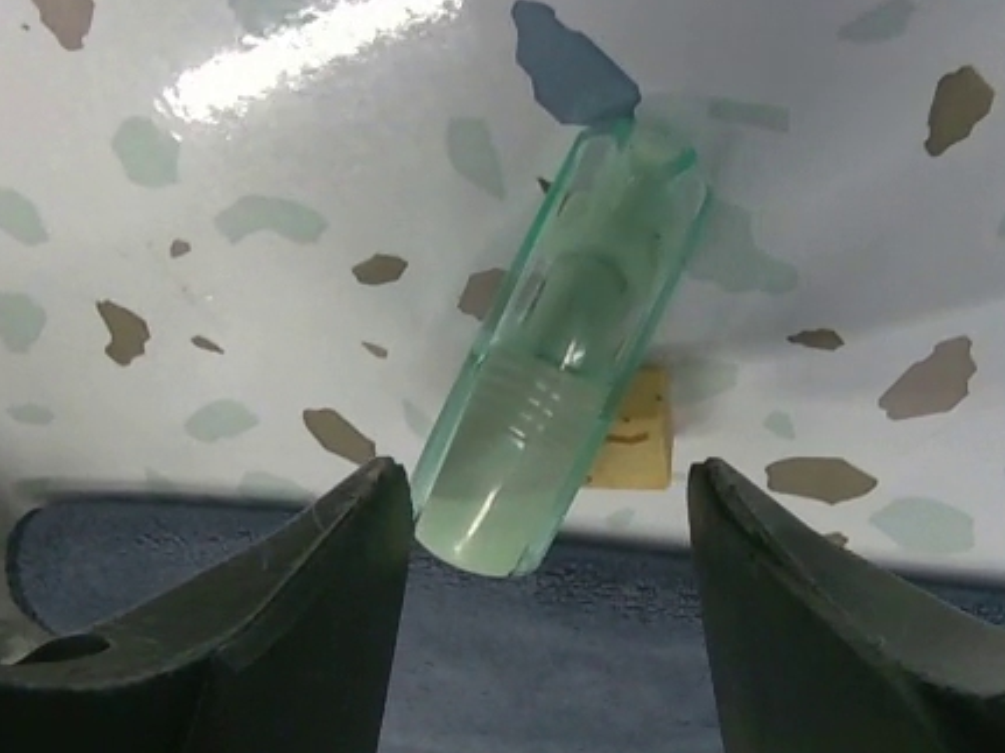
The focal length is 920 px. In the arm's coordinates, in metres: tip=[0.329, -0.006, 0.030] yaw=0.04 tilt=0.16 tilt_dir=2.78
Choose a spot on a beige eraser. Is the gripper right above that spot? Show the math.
Beige eraser: at (633, 460)
Going straight down, the gripper lands at: (546, 469)
Gap right in the image ≈ 0.014 m
Gap up in the image ≈ -0.010 m
Image right, in the arm's axes = (cos(yaw), sin(yaw)) = (cos(0.04), sin(0.04)) = (0.999, 0.040)
Image up, in the arm's axes = (-sin(yaw), cos(yaw)) = (-0.040, 0.999)
Move = gap right × image right + gap up × image up = 0.014 × (0.999, 0.040) + (-0.010) × (-0.040, 0.999) = (0.014, -0.009) m
Goal = tip + move = (0.329, -0.006) + (0.014, -0.009) = (0.343, -0.015) m
Distance to move = √(0.014² + (-0.009)²) = 0.017 m
Lined up (within 0.02 m)? 0.017 < 0.02, so yes
